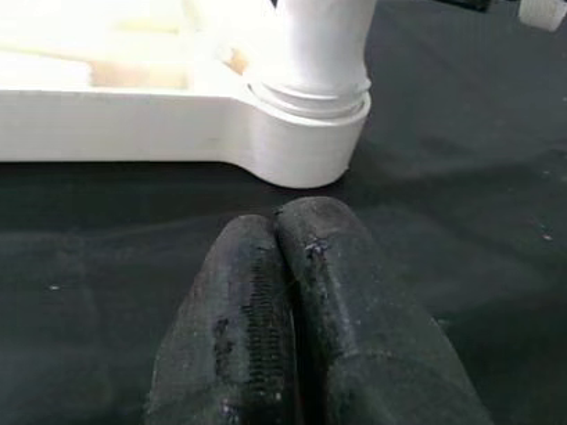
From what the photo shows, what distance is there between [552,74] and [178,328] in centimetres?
41.3

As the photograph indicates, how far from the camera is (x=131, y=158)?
24.3 cm

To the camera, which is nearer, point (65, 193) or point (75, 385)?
point (75, 385)

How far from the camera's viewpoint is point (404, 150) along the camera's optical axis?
0.984 ft

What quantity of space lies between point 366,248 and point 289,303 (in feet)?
0.04

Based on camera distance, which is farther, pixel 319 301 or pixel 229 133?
pixel 229 133

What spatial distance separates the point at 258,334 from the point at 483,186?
24.3cm

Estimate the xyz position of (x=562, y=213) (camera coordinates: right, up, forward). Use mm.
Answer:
(131, 0, 278)

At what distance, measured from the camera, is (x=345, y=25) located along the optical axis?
21.1 cm

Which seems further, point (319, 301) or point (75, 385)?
point (75, 385)

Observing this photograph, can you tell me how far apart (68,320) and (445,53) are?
32.9 cm

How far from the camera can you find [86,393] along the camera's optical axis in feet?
0.56

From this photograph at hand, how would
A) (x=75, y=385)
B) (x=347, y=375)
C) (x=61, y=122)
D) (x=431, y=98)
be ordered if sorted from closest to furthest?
(x=347, y=375) < (x=75, y=385) < (x=61, y=122) < (x=431, y=98)

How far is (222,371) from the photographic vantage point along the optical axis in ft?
0.20

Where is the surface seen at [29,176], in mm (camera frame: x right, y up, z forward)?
(-109, 15, 236)

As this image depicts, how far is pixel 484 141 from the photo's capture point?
31.9cm

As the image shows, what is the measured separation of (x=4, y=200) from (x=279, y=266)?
0.603 ft

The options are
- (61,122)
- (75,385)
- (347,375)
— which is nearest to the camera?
(347,375)

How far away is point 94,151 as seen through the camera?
237 millimetres

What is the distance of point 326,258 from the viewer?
7.4 cm

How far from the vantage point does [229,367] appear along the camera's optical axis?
61 mm

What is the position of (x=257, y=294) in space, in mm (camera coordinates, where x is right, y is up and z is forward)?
(-3, -10, 71)

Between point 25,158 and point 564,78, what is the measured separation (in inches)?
14.24
